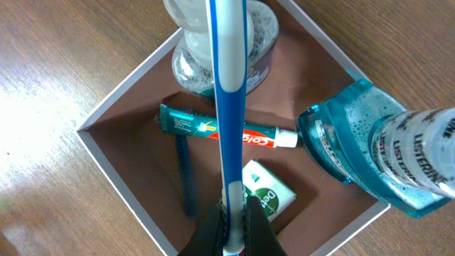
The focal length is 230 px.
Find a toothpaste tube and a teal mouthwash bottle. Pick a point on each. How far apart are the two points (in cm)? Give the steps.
Toothpaste tube: at (183, 123), depth ≈ 24.5 cm
Teal mouthwash bottle: at (338, 124), depth ≈ 12.5 cm
Difference in the image plane ≈ 10.6 cm
Depth difference = 24.5 - 12.5 = 12.0 cm
Distance = √(difference in the image plane² + depth difference²) = √(10.6² + 12.0²) = 16.0 cm
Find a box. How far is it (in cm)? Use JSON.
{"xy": [332, 210], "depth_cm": 20.7}
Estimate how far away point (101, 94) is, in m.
0.29
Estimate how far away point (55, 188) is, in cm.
28.8
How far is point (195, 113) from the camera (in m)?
0.25
